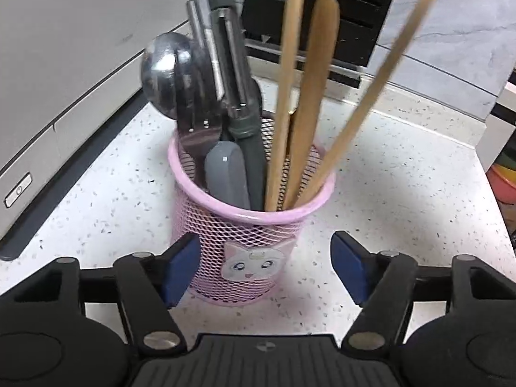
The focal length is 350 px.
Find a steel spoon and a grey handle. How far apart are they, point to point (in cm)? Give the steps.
Steel spoon: pixel (166, 73), depth ~ 13.2 cm
Grey handle: pixel (224, 171), depth ~ 15.7 cm
Difference in the image plane ~ 4.5 cm
Depth difference = 15.7 - 13.2 = 2.5 cm
Total distance = sqrt(difference in the image plane**2 + depth difference**2) = sqrt(4.5**2 + 2.5**2) = 5.1 cm
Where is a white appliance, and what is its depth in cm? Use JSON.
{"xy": [30, 8], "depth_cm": 14.4}
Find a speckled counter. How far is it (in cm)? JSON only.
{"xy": [404, 171], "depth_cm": 37.0}
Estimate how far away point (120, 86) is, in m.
0.30
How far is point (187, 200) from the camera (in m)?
0.16
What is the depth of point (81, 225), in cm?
22.6
